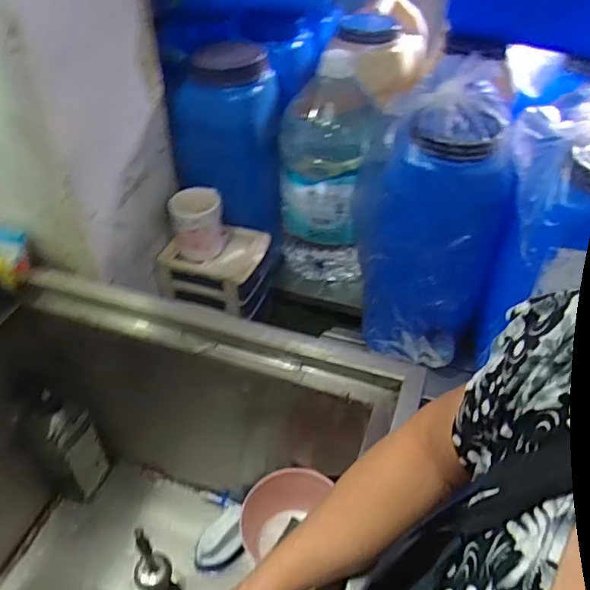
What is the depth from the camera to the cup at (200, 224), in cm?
95.4
